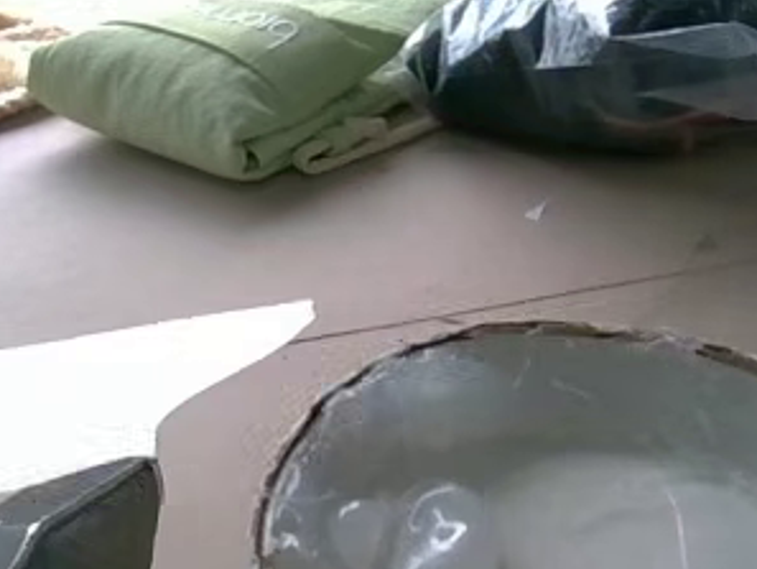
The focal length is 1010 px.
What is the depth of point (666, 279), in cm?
26.5
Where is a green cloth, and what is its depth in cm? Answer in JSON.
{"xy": [240, 90], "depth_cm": 31.0}
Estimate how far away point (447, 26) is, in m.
0.344
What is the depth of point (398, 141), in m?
0.342
